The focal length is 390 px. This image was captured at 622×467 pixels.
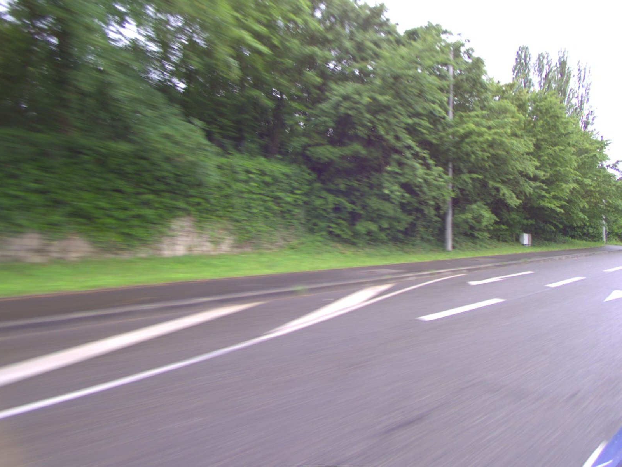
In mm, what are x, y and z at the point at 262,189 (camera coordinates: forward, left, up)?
(16905, 2087, 1846)

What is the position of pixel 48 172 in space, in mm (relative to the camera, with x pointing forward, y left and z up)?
(12116, 7977, 1767)

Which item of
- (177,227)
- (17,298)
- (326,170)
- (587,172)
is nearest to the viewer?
(17,298)

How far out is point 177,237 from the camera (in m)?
14.8

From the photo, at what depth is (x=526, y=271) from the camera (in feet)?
43.9

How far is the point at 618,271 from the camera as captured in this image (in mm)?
13377

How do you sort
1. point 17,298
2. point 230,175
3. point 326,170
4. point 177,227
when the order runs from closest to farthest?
point 17,298, point 177,227, point 230,175, point 326,170

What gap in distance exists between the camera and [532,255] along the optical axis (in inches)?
768

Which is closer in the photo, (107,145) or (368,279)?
(368,279)

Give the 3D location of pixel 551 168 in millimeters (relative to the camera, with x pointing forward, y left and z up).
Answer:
(26160, -16801, 4360)

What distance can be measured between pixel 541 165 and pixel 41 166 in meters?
28.5

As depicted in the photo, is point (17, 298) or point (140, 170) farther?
point (140, 170)

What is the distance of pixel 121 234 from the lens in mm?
13580

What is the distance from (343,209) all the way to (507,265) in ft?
25.4

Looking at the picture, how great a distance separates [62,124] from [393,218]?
1413 cm

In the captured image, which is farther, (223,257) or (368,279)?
(223,257)

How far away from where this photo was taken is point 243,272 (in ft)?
36.9

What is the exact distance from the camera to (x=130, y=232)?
13.7 meters

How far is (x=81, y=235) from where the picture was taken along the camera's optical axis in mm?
12893

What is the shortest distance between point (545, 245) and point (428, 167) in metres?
14.3

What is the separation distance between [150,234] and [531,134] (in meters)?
25.2

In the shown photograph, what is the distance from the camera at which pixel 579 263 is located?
16.4 metres

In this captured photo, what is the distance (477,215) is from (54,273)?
24.6 metres
